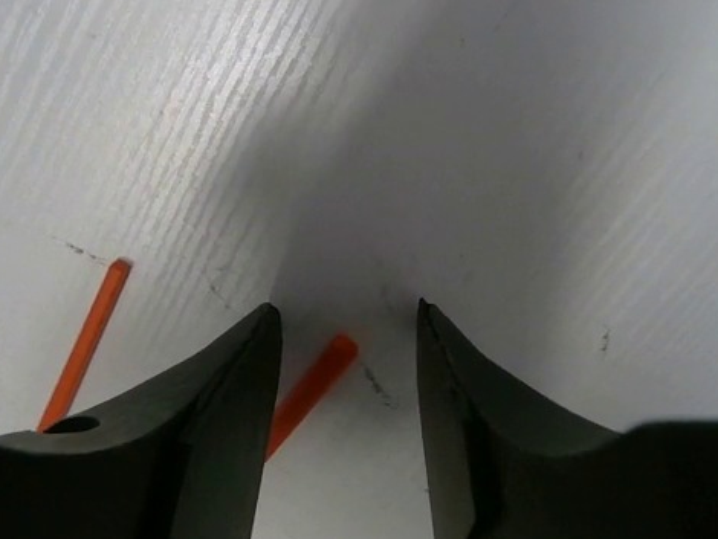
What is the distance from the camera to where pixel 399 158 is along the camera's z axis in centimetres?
13.3

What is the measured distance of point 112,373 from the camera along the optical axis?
154mm

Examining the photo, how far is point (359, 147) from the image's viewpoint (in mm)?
132

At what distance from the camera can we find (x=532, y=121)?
12.9 centimetres

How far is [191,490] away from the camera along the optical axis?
79mm

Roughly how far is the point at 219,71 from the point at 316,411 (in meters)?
0.087

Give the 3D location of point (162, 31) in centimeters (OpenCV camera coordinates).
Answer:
(-4.1, -5.0, 12.3)

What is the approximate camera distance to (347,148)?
0.433 ft

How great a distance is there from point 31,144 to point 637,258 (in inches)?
5.58

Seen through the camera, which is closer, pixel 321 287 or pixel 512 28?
pixel 512 28

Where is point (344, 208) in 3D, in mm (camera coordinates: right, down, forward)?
(-3, -14, 137)

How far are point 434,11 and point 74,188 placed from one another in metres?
0.089

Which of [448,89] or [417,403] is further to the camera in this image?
[417,403]

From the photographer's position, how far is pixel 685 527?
3.2 cm

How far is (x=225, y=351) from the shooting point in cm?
11.0

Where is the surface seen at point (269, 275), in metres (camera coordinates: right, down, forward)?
(-0.021, 0.001, 0.143)

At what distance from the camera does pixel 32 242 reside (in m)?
0.141

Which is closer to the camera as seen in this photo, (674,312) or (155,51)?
(155,51)

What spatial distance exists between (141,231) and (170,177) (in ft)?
0.049

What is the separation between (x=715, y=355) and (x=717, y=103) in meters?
0.064

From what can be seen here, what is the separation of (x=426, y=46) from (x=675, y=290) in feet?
0.277
